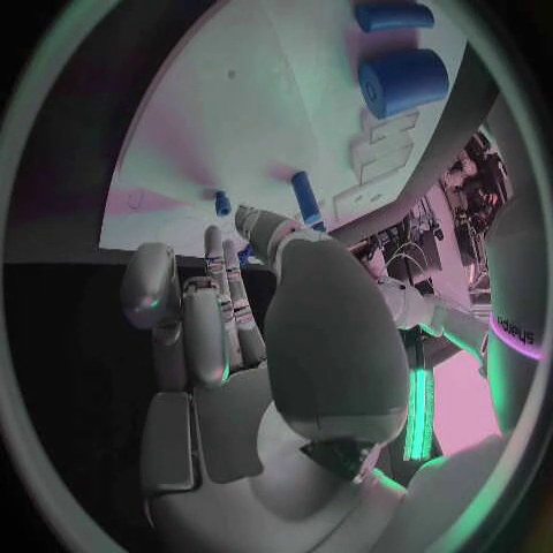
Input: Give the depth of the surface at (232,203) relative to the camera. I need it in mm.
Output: It's about 163 mm away.
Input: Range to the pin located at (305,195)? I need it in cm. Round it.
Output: Roughly 13 cm from the viewpoint.
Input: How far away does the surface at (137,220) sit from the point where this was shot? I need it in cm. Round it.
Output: I'd estimate 12 cm.
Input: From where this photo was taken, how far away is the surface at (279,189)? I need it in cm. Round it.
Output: About 17 cm from the camera.
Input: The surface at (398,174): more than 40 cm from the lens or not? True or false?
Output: false
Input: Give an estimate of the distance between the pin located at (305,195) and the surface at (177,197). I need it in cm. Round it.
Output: ~12 cm
